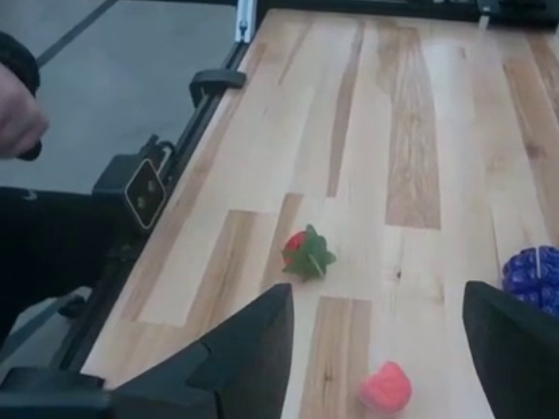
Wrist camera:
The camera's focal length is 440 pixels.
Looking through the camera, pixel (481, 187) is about 37.5 cm away.
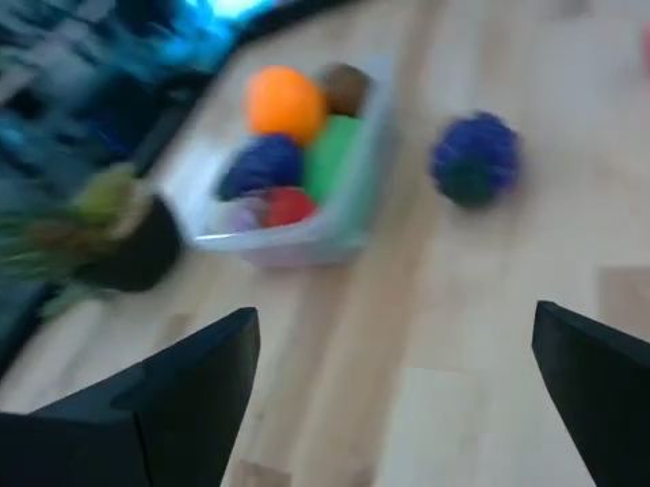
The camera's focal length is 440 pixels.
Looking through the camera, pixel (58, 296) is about 46.4 cm away.
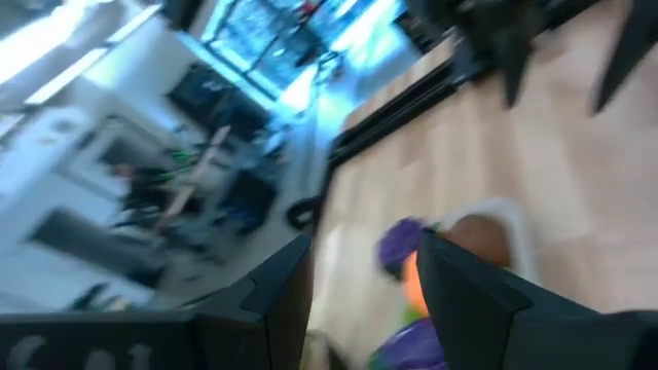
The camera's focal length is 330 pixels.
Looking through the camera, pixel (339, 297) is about 45.8 cm away.
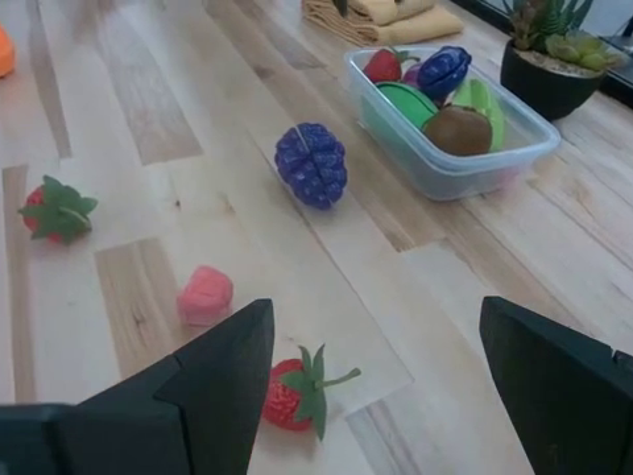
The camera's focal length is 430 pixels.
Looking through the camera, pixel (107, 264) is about 26.0 cm away.
